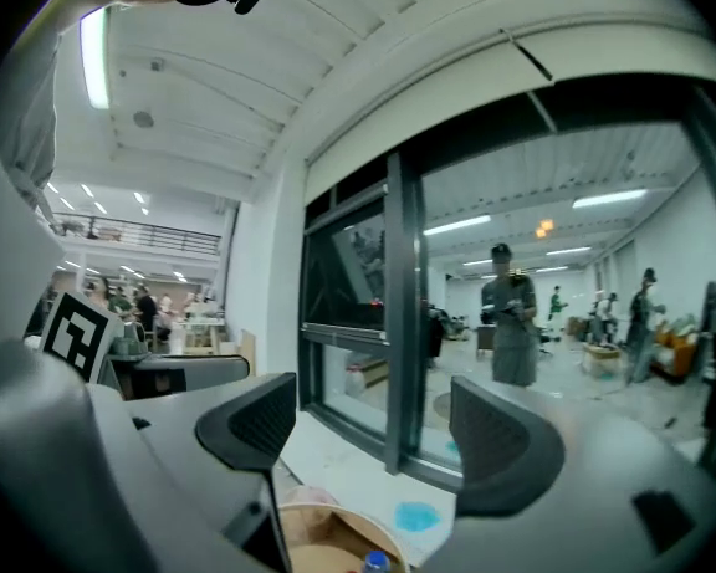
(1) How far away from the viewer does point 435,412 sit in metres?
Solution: 1.21 m.
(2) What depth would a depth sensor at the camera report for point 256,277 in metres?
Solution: 1.47 m.
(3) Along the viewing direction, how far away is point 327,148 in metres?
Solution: 1.27 m.
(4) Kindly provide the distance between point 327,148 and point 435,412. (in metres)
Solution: 2.23 m.
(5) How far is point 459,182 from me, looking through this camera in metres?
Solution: 2.00 m.
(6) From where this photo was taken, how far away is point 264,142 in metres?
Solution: 1.50 m.
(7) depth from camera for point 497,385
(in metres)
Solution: 0.06 m.
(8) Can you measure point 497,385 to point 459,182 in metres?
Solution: 2.67 m.
